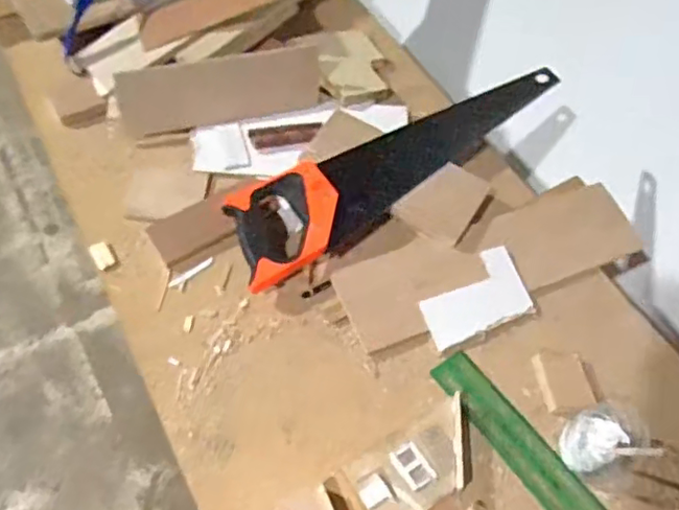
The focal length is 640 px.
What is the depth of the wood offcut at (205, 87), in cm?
82.0
